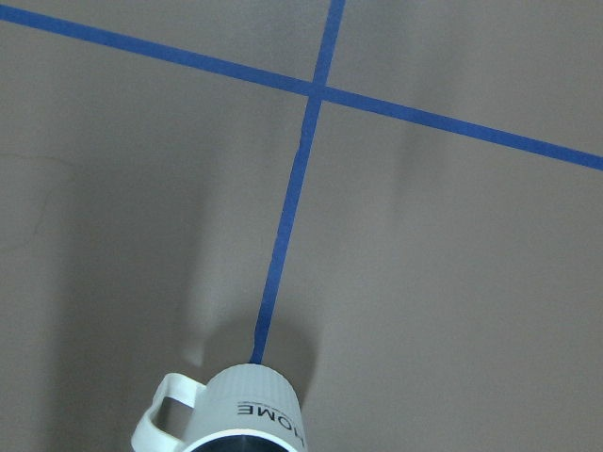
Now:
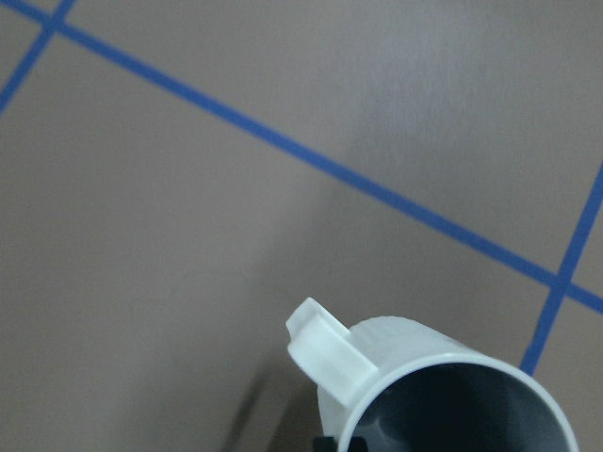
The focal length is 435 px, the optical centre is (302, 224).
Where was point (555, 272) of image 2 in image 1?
[309, 81]
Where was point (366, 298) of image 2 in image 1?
[138, 148]
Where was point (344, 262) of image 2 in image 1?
[107, 119]
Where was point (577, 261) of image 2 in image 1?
[328, 65]
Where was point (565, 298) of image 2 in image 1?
[323, 102]
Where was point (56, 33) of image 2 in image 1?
out of view
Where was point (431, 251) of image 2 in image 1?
[188, 89]
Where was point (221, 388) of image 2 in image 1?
[28, 259]
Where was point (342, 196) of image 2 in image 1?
[88, 54]
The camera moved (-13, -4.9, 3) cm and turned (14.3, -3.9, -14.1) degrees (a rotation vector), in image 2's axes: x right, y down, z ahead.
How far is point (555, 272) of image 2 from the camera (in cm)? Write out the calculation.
In image 1: (309, 81)
Lens distortion: small
With the camera's turn undone = (309, 81) rotated by (-14.3, 3.9, 14.1) degrees = (358, 202)
Shift in x = 358 - 555 = -197 px
Pixels from centre = 358 - 302 = 56 px
Depth = (focal length * move right - pixels from centre * move ahead) / shift = (435 * (-13) - 56 * 3) / (-197) = (-5655 - 168) / (-197) = -5823 / (-197) = 29.6 cm
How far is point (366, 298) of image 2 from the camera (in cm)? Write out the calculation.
In image 1: (138, 148)
Lens distortion: small
With the camera's turn undone = (138, 148) rotated by (-14.3, 3.9, 14.1) degrees = (183, 224)
Shift in x = 183 - 366 = -183 px
Pixels from centre = 183 - 302 = -119 px
Depth = (focal length * move right - pixels from centre * move ahead) / shift = (435 * (-13) - (-119) * 3) / (-183) = (-5655 - (-357)) / (-183) = -5298 / (-183) = 29.0 cm
